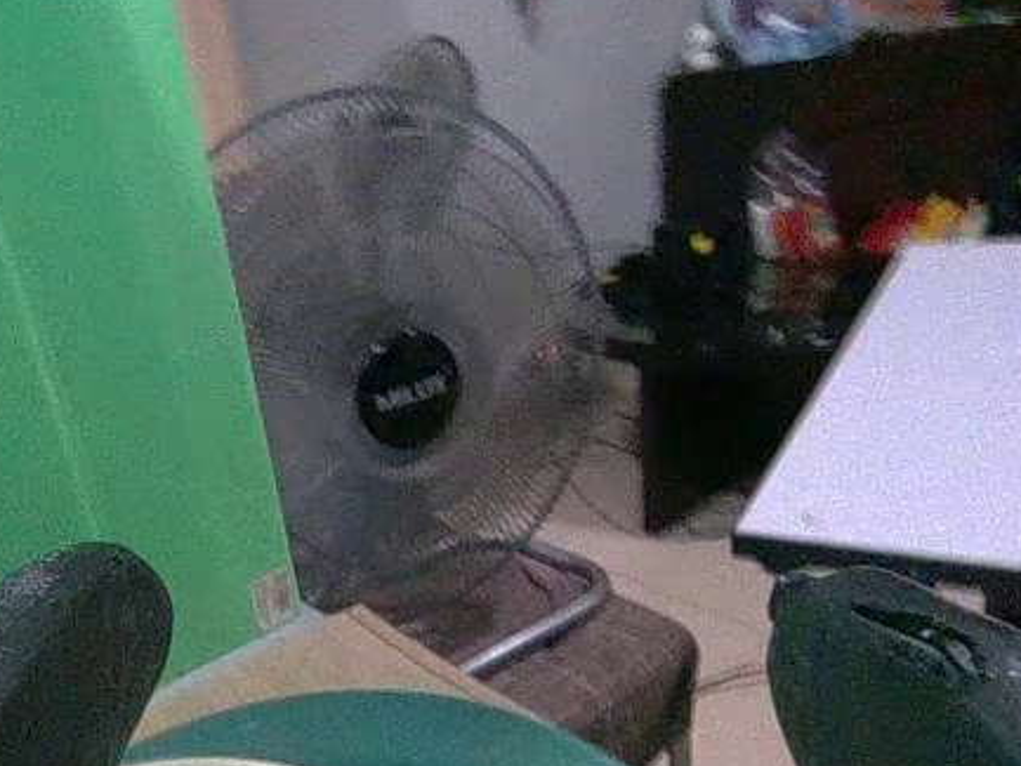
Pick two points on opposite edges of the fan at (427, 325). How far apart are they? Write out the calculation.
Actual span: about 42.3 cm
Edge pixels: (377, 85), (480, 579)
Span in pixels = sqrt((480 - 377)^2 + (579 - 85)^2) = 505 px
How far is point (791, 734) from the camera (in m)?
0.099
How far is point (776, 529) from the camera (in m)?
0.514
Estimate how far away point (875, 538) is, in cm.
49.1
